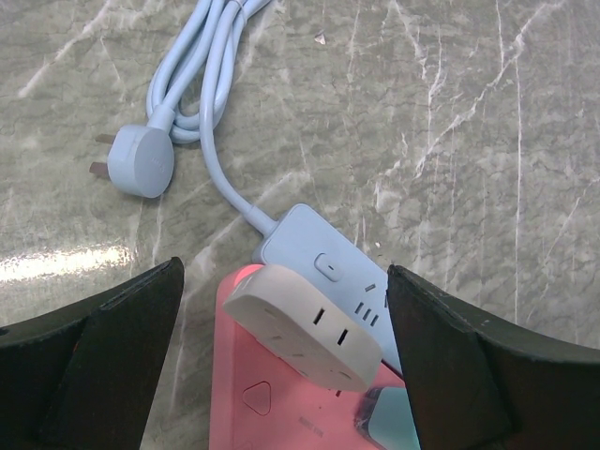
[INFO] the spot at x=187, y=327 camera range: 8 inches
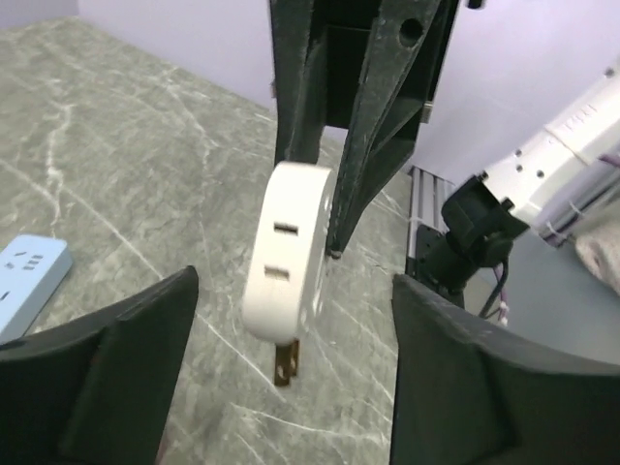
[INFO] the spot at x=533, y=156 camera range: 15 inches
